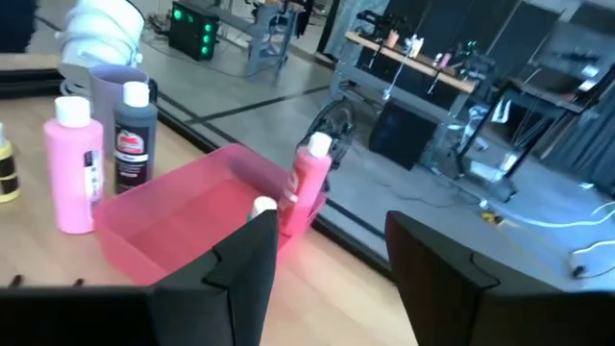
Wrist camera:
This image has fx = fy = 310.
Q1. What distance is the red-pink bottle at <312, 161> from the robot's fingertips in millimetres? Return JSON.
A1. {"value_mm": 308}

